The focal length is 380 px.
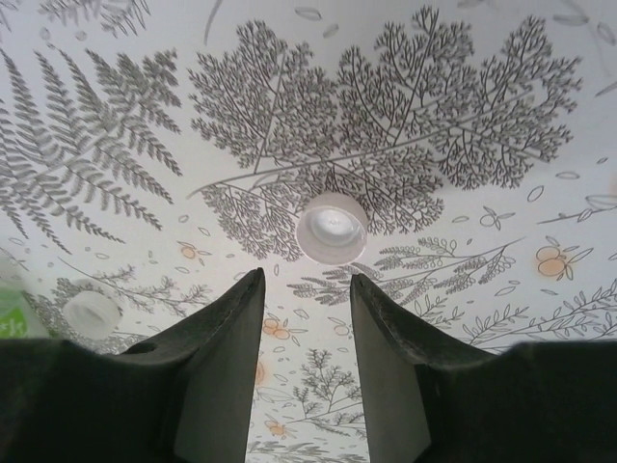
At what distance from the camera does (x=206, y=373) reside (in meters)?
0.068

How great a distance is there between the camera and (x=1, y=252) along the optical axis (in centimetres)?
24.0

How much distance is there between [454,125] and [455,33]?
31 millimetres

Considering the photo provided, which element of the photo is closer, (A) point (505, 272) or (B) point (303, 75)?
(B) point (303, 75)

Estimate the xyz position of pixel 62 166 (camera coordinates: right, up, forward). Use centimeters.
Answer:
(-12.6, 3.2, 19.1)

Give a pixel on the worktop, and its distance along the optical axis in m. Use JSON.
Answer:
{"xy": [463, 116], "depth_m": 0.138}

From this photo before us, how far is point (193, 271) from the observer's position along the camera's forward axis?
8.34 inches

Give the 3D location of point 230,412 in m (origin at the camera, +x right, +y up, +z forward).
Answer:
(-0.019, -0.043, 0.088)

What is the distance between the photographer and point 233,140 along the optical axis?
0.535ft

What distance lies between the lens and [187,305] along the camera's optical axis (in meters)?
0.228

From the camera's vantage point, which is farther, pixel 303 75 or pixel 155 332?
pixel 155 332

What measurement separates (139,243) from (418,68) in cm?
16.6

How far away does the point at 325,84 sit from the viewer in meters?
0.143

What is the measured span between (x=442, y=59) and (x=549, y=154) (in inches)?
2.11

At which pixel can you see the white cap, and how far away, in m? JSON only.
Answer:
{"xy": [333, 228], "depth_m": 0.175}

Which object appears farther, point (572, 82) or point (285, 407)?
point (285, 407)

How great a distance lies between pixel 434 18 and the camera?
124 millimetres

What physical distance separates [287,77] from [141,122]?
7.2cm

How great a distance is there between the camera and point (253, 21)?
0.447 feet
